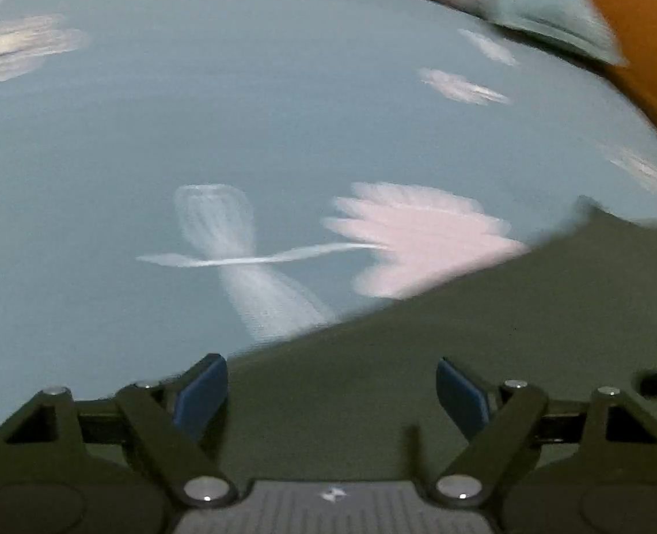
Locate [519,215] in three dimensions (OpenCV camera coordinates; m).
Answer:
(0.167, -0.044, 0.347)

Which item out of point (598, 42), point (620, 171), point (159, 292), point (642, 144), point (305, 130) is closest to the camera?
point (159, 292)

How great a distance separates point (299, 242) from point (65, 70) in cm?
27.6

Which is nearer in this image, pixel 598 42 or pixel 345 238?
pixel 345 238

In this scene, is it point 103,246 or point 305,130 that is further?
point 305,130

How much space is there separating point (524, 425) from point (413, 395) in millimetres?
124

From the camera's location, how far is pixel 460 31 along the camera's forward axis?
700 mm

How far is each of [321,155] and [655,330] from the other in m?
0.329

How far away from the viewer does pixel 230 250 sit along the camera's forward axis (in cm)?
23.3

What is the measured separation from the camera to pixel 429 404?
0.658 feet

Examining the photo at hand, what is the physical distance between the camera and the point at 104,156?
0.250 metres

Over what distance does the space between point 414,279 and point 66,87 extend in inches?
12.41

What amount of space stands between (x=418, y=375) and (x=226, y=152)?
0.634 ft

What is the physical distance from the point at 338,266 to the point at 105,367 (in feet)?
0.459

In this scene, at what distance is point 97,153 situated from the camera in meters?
0.251

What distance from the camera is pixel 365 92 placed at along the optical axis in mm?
407

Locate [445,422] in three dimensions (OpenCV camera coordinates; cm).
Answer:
(5.8, 7.7, 19.6)

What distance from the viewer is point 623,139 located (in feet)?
2.114

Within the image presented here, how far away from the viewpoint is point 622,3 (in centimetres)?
81.8

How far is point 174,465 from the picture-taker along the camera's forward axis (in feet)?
0.221

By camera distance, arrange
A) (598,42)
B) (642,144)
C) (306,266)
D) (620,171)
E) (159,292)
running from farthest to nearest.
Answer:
(598,42) > (642,144) > (620,171) > (306,266) > (159,292)

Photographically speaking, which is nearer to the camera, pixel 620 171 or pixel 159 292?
pixel 159 292

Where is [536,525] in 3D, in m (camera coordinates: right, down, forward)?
(0.030, 0.038, 0.049)
